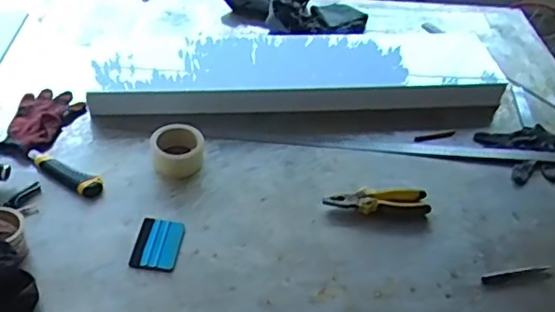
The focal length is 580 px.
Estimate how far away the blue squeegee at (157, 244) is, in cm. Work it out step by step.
Edges: (165, 220), (150, 269)
Actual span across the view ~ 8.5 cm
Span in pixels = sqrt((165 - 150)**2 + (269 - 220)**2) = 51 px
Depth = focal length * actual span / span in pixels = 580 * 8.5 / 51 = 96.7 cm
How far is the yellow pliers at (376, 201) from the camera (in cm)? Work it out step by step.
Edges: (323, 203), (426, 203)
Actual span across the view ~ 18.7 cm
Span in pixels = 426 - 323 = 103 px
Depth = focal length * actual span / span in pixels = 580 * 18.7 / 103 = 105.3 cm
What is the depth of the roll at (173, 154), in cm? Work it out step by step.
Edges: (177, 123), (177, 178)
Actual span across the view ~ 10.4 cm
Span in pixels = 178 - 123 = 55 px
Depth = focal length * actual span / span in pixels = 580 * 10.4 / 55 = 109.7 cm
